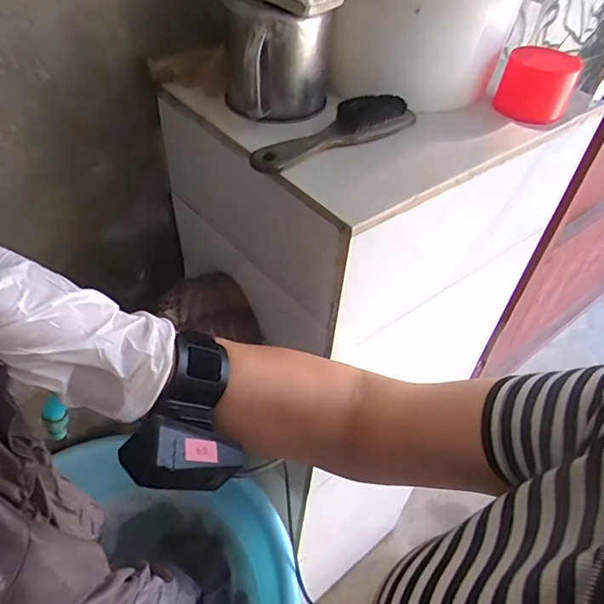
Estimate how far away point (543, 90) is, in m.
0.44
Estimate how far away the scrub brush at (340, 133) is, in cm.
40.0
